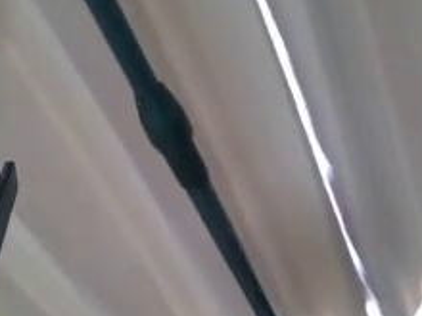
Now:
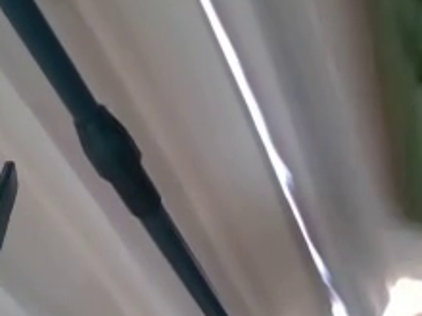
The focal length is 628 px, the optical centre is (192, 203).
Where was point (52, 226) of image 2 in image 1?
[102, 204]
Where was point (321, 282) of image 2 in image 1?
[356, 279]
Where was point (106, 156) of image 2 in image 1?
[161, 128]
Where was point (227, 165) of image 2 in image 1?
[271, 156]
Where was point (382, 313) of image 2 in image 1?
[415, 312]
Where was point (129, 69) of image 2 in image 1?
[184, 58]
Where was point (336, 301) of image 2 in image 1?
[370, 298]
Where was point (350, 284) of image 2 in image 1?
[385, 282]
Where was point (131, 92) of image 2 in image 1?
[184, 81]
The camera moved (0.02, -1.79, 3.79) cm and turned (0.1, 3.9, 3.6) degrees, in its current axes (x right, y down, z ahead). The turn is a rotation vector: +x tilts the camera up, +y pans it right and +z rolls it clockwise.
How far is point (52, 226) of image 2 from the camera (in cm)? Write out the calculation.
Same point in image 1: (102, 204)
Lens distortion: small
Corrected for the turn = (102, 204) rotated by (-0.1, -3.9, -3.6) degrees = (58, 212)
Shift in y = 212 − 226 = -14 px
Pixels from centre = 212 − 203 = 9 px
Depth = (focal length × move down − pixels from centre × move ahead) ÷ shift = (628 × (-1.79) − 9 × 3.79) ÷ (-14) = (-1124.12 − 34.11) ÷ (-14) = -1158.23 ÷ (-14) = 82.7 cm
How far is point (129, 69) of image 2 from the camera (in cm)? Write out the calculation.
Same point in image 1: (184, 58)
Lens distortion: small
Corrected for the turn = (184, 58) rotated by (-0.1, -3.9, -3.6) degrees = (132, 61)
Shift in y = 61 − 69 = -8 px, too small to triangulate
Depth ≈ 68.6 cm
